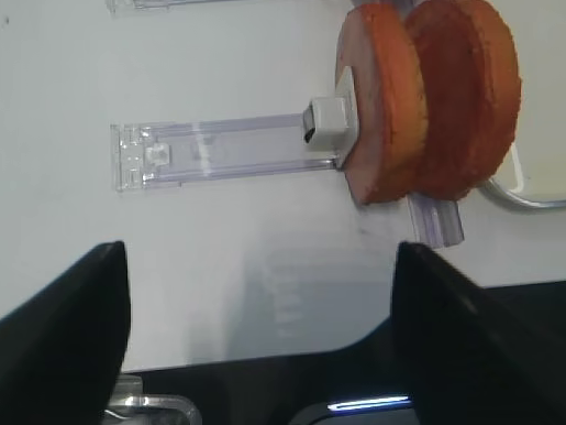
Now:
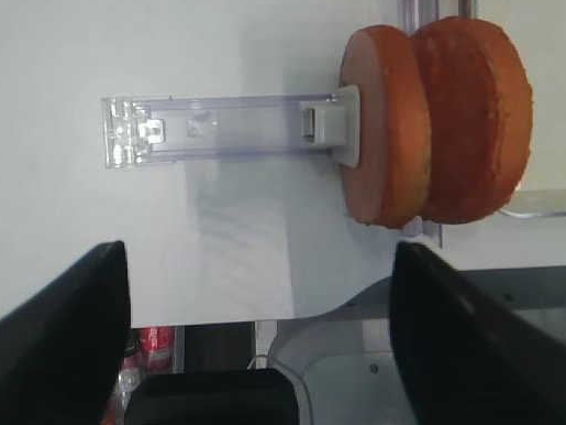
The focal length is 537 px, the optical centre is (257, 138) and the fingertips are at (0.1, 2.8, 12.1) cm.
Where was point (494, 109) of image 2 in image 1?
[476, 43]
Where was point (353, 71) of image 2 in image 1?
[344, 56]
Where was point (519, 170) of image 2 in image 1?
[514, 99]
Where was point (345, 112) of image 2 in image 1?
[342, 101]
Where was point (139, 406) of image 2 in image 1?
out of view
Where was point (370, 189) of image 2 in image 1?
[370, 157]
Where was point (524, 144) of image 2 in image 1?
[513, 72]
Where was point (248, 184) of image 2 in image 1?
[255, 202]
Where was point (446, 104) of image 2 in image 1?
[435, 69]
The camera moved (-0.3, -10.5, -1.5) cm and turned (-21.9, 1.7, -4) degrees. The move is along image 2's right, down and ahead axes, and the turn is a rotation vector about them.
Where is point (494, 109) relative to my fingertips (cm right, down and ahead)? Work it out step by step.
Same point in image 1: (476, 43)
Lens distortion: small
With the camera's turn undone = (476, 43) rotated by (21.9, -1.7, 4) degrees = (504, -175)
Disparity in y = -175 - 109 = -284 px
Pixels from centre = -175 - 138 = -313 px
Depth = (focal length * move down - pixels from centre * move ahead) / disparity = (537 * (-10.5) - (-313) * (-1.5)) / (-284) = (-5638.5 - 469.5) / (-284) = -6108 / (-284) = 21.5 cm
Right of the camera = (x - centre x) * depth / focal length = (494 - 257) * 21.5 / 537 = 9.5 cm
Down from the camera = (y - centre y) * depth / focal length = (109 - 138) * 21.5 / 537 = -1.2 cm
From the fingertips = (right, down, depth) - fingertips = (9.5, -1.2, 21.5) - (0.1, 2.8, 12.1) = (9.4, -4.0, 9.4) cm
Would closing now pinch that exact spot? no
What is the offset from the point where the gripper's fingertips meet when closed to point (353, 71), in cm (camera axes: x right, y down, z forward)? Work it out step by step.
Same point in image 1: (344, 56)
Lens distortion: small
With the camera's turn undone = (344, 56) rotated by (21.9, -1.7, 4) degrees = (353, -171)
Disparity in y = -171 - 71 = -242 px
Pixels from centre = -171 - 138 = -309 px
Depth = (focal length * move down - pixels from centre * move ahead) / disparity = (537 * (-10.5) - (-309) * (-1.5)) / (-242) = (-5638.5 - 463.5) / (-242) = -6102 / (-242) = 25.2 cm
Right of the camera = (x - centre x) * depth / focal length = (353 - 257) * 25.2 / 537 = 4.5 cm
Down from the camera = (y - centre y) * depth / focal length = (71 - 138) * 25.2 / 537 = -3.1 cm
From the fingertips = (right, down, depth) - fingertips = (4.5, -3.1, 25.2) - (0.1, 2.8, 12.1) = (4.4, -5.9, 13.1) cm
Would closing now pinch that exact spot? no
